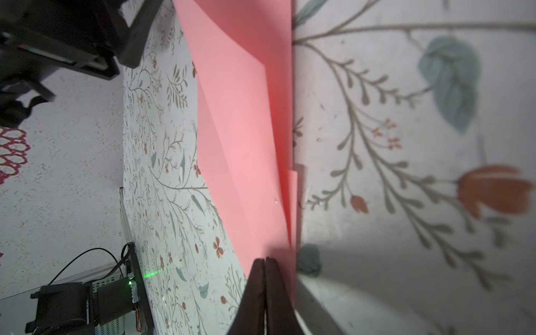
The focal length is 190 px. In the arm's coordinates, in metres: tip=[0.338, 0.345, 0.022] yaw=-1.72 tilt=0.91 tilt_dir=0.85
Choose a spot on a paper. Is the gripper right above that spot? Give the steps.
Paper: at (248, 164)
Where the gripper would land: (272, 265)
Offset right in the image ≈ -0.013 m
Offset up in the image ≈ 0.050 m
Image right, in the arm's axes = (cos(yaw), sin(yaw)) = (cos(-1.72), sin(-1.72)) = (-0.149, -0.989)
Image up, in the arm's axes = (-sin(yaw), cos(yaw)) = (0.989, -0.149)
Move = offset right × image right + offset up × image up = -0.013 × (-0.149, -0.989) + 0.050 × (0.989, -0.149) = (0.051, 0.005) m
Target = tip + move = (0.338, 0.345) + (0.051, 0.005) = (0.389, 0.350) m
Distance to move = √(0.051² + 0.005²) = 0.051 m
Lined up (within 0.02 m)? 0.051 ≥ 0.02, so no
